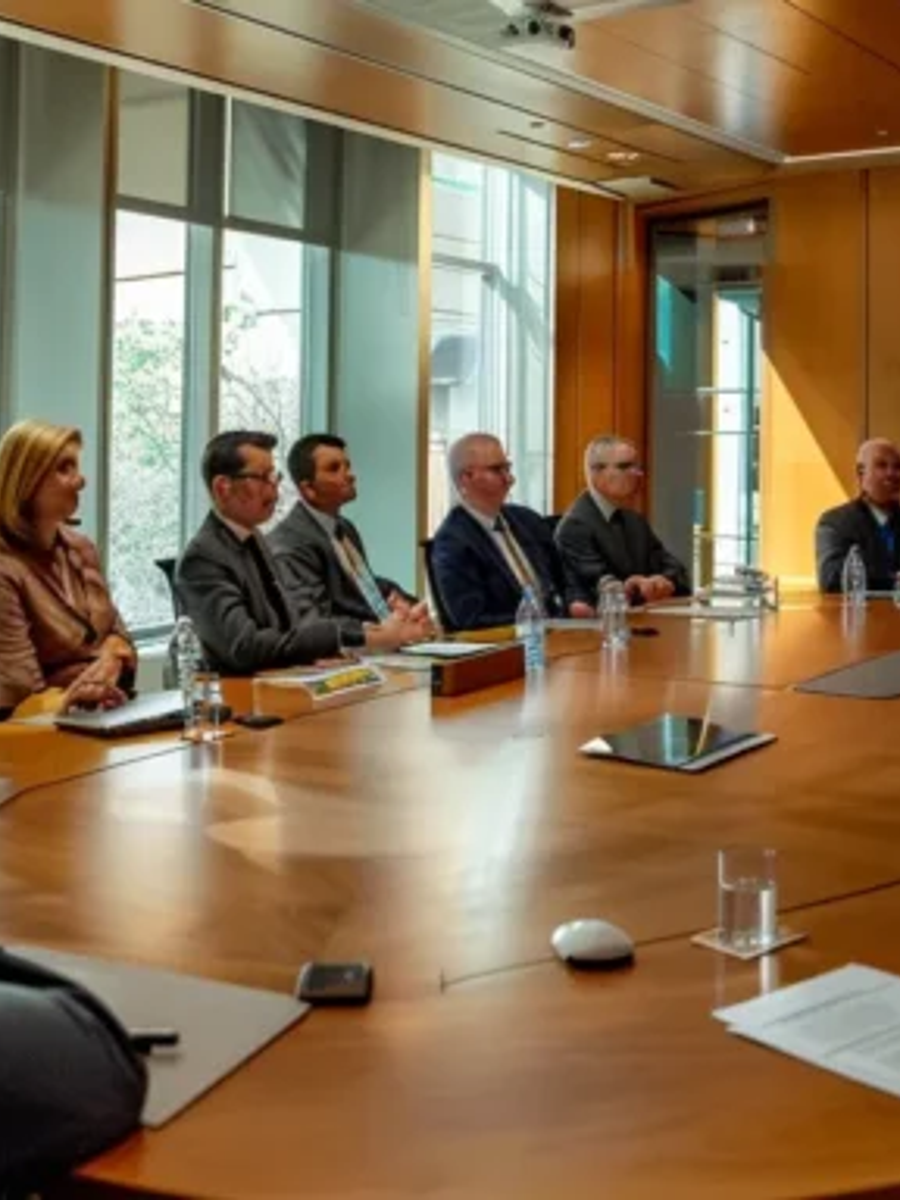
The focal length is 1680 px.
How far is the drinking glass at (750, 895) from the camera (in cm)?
178.5
